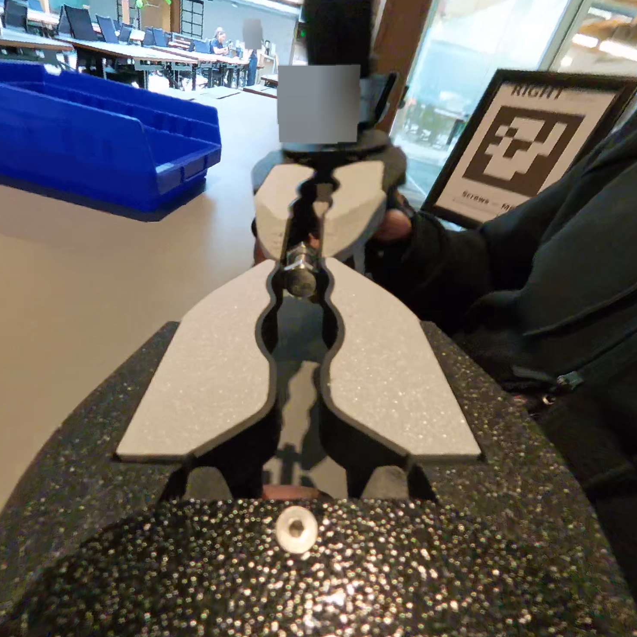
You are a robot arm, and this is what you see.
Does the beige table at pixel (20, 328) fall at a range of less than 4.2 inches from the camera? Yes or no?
No.
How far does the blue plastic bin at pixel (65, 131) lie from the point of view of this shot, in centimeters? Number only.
33.7
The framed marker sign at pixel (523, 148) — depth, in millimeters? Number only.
653
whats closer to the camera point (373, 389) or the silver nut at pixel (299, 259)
point (373, 389)
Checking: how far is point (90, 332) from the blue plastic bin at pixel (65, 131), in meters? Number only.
0.255
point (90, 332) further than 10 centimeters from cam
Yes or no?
Yes.
